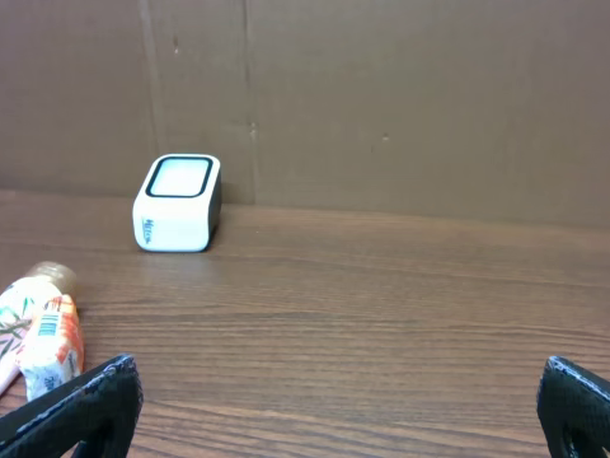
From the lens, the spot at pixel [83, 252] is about 0.521 m away.
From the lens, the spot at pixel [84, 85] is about 0.625 m away.
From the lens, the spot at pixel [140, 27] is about 0.575 m away.
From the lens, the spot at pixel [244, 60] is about 0.572 m away.
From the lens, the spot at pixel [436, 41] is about 0.522 m away.
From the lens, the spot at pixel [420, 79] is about 0.545 m away.
